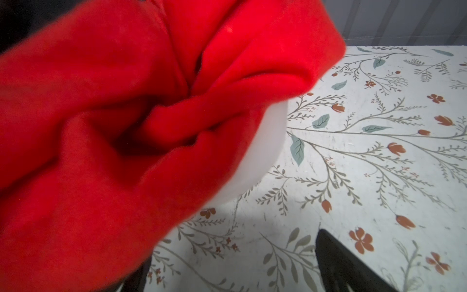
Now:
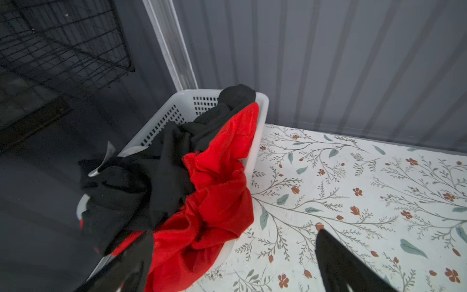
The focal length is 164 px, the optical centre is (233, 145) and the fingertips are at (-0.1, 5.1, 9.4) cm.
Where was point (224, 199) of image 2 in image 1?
out of view
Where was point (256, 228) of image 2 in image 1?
[287, 164]
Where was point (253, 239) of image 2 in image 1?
[285, 180]
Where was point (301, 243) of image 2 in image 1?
[373, 176]
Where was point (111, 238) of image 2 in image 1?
out of view
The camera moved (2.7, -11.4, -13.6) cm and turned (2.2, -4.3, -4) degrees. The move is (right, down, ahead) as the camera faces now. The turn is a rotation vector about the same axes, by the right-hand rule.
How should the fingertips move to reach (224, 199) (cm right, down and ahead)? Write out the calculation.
In image 1: out of view, so can't triangulate
Depth ~ 19.2 cm
Right of the camera ~ -1.1 cm
Down from the camera ~ 5.9 cm
From the fingertips = (right, down, depth) - fingertips = (-1.1, 5.9, 19.2) - (-0.1, 5.1, 9.4) = (-1.0, 0.8, 9.8) cm
Would closing now pinch that exact spot? no
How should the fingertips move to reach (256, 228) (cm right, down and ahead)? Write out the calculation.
In image 1: (287, 164)
Lens distortion: small, but non-square pixels can throw off triangulation
Depth ~ 30.5 cm
Right of the camera ~ 4.2 cm
Down from the camera ~ 14.3 cm
From the fingertips = (right, down, depth) - fingertips = (4.2, 14.3, 30.5) - (-0.1, 5.1, 9.4) = (4.3, 9.2, 21.1) cm
Would closing now pinch that exact spot? no
